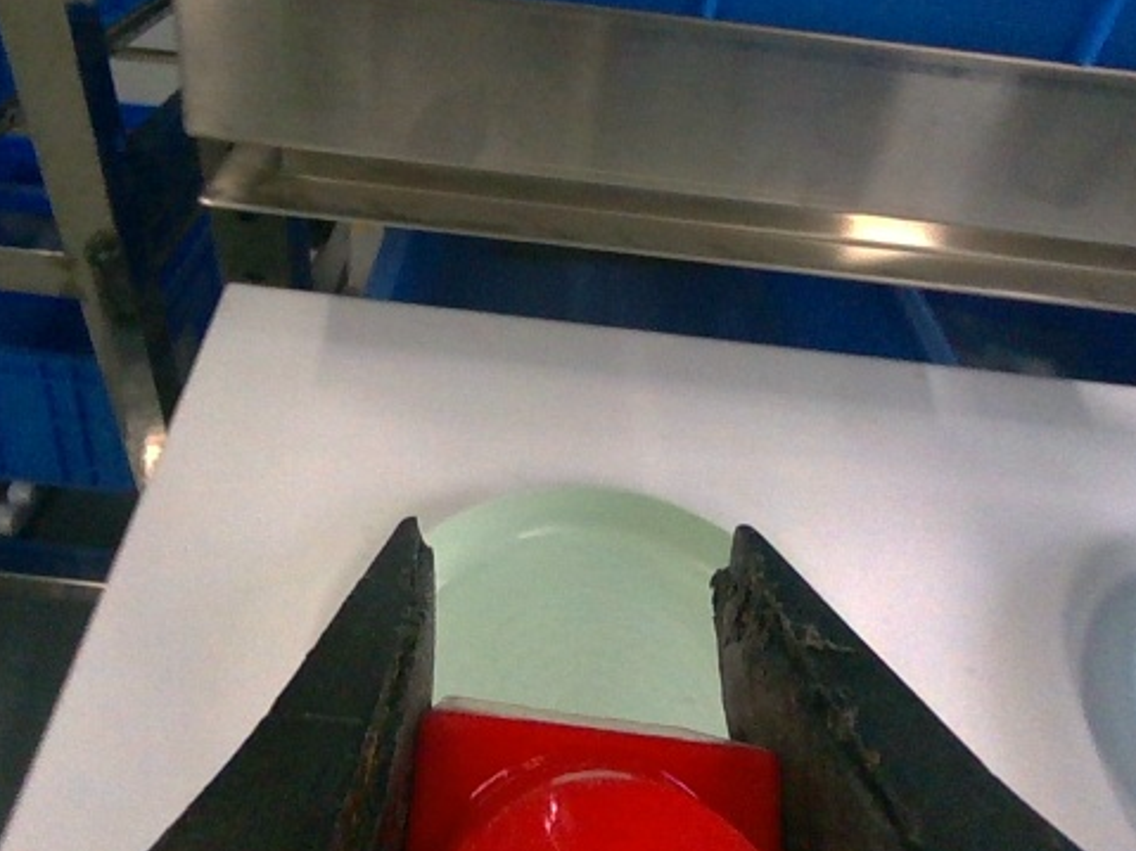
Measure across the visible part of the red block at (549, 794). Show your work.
Real size ≈ 3.1 cm
Edge pixels: (413, 794), (779, 794)
Apparent size = 779 − 413 = 366 px
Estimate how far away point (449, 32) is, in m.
0.34
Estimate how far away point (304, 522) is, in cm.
39.8
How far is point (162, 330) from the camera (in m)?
0.66
